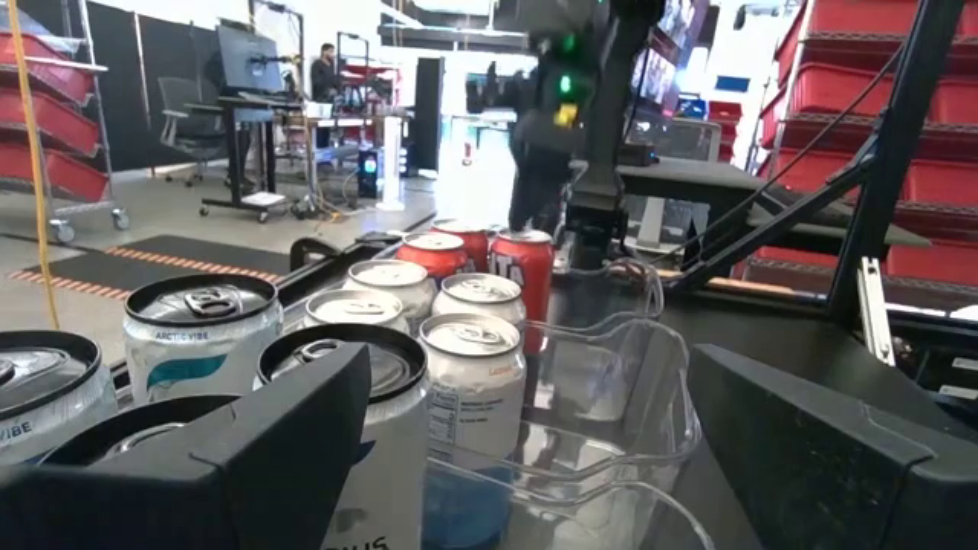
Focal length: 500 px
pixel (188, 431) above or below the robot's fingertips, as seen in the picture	below
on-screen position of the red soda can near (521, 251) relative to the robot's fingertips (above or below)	above
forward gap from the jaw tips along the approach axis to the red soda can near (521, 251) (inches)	14.3
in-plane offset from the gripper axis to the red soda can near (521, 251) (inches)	0.6 to the right / 3.3 down
